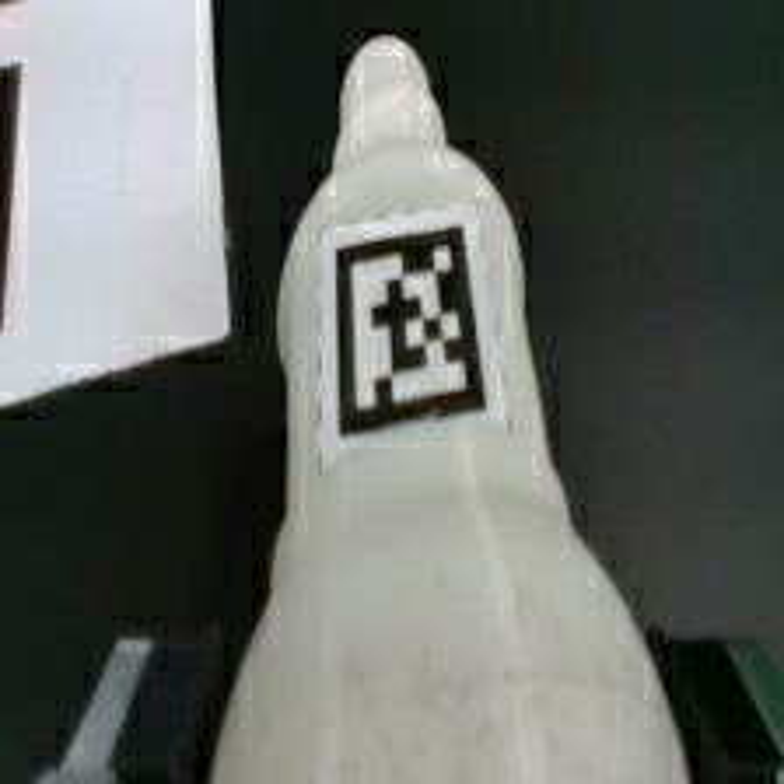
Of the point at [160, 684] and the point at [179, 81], the point at [160, 684] is higher.
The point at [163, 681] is 0.029m above the tabletop.
